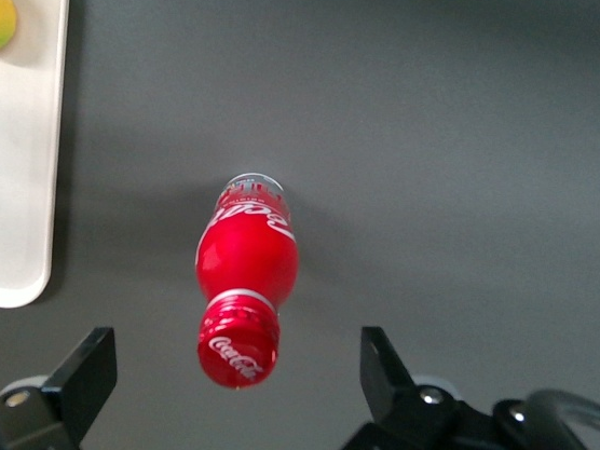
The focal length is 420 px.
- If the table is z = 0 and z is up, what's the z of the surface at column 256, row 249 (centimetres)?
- 13.1 centimetres
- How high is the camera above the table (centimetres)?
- 30.4 centimetres
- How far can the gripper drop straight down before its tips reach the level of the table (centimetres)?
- 16.5 centimetres
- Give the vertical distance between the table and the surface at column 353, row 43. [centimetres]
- 0.0 centimetres
